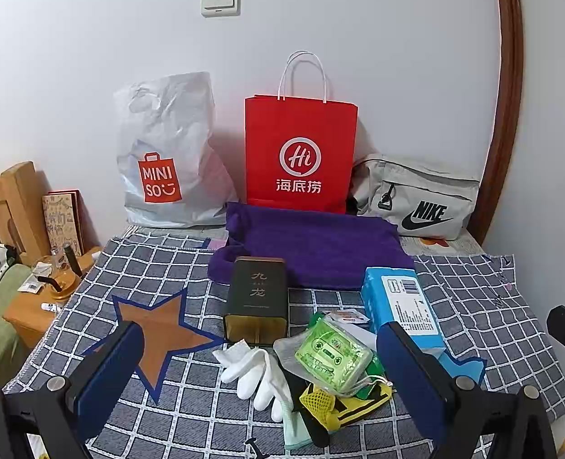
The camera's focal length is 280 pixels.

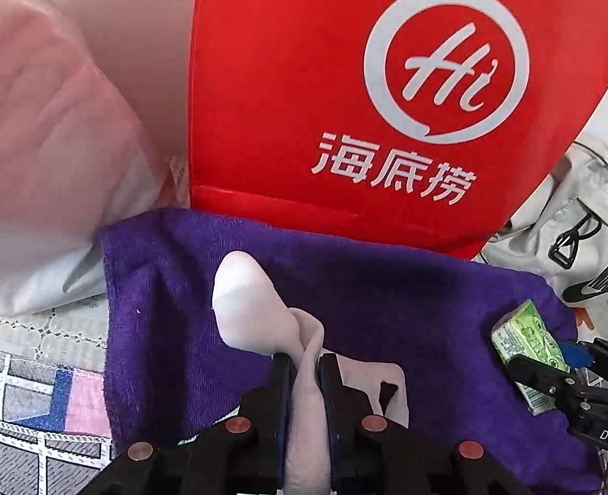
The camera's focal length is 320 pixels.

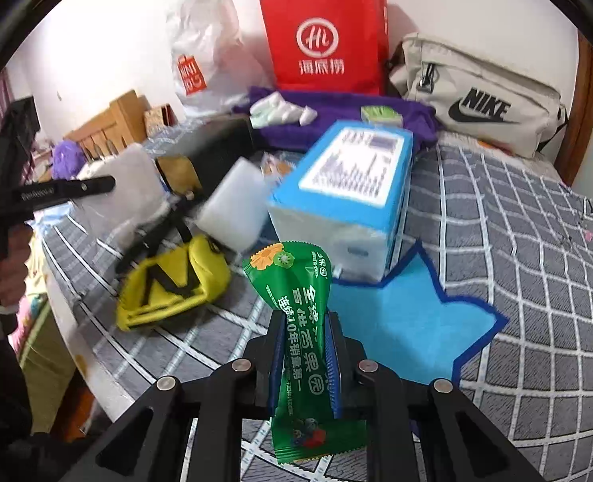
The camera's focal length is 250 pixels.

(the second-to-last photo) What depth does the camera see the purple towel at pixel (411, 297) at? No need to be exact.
roughly 213 millimeters

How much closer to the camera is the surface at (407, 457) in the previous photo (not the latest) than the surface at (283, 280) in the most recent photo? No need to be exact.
67 millimeters

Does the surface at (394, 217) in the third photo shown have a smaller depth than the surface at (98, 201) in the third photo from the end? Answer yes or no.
yes

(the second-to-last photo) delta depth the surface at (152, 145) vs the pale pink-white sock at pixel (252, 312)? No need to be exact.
roughly 38 millimeters

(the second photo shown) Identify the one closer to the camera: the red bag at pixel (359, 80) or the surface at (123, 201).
the red bag at pixel (359, 80)

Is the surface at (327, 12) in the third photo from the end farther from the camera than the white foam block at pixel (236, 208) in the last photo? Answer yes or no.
yes

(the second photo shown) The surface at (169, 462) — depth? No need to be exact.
roughly 61 millimeters

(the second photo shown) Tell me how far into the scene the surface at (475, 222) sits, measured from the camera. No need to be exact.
roughly 200 millimeters

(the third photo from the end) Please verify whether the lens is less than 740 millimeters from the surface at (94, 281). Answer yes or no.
yes

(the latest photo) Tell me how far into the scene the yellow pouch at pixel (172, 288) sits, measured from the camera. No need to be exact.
roughly 180 millimeters

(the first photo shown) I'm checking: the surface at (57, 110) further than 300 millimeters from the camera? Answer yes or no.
yes

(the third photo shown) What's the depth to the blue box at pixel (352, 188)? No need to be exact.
roughly 169 millimeters

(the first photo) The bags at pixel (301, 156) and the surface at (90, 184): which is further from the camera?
the surface at (90, 184)

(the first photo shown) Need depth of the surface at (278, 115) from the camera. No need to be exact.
roughly 524 millimeters

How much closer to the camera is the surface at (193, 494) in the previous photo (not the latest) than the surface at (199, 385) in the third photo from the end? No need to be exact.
239 millimeters

